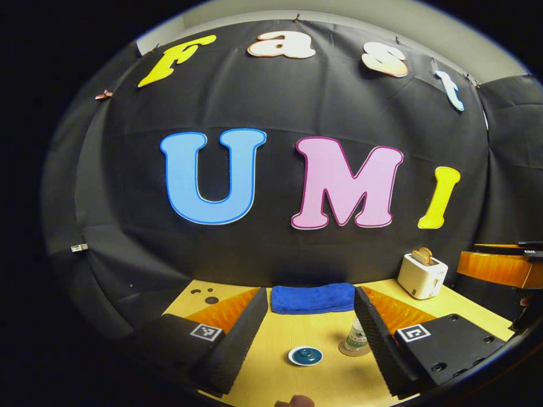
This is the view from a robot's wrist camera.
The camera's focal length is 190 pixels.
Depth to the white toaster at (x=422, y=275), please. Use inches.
17.6
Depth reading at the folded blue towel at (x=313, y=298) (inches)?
23.5
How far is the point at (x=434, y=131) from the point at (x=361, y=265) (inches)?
26.3
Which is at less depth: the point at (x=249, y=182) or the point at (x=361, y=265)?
point at (x=249, y=182)
